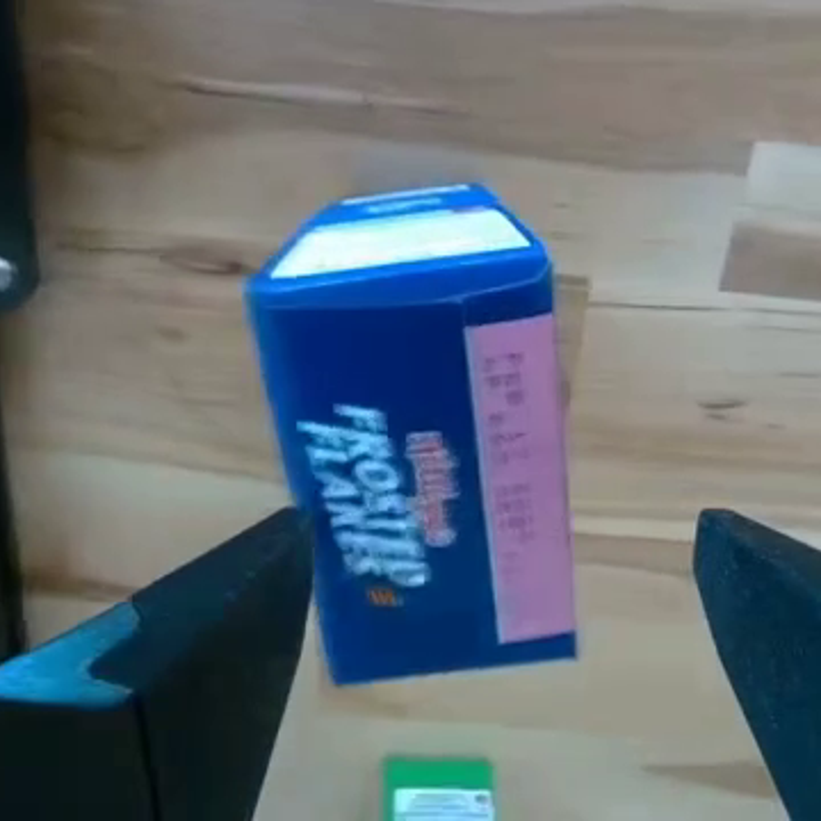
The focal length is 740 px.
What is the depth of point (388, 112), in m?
0.202
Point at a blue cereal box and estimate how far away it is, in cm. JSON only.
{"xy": [409, 434], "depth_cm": 10.0}
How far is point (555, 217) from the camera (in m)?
0.213
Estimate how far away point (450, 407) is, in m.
0.100
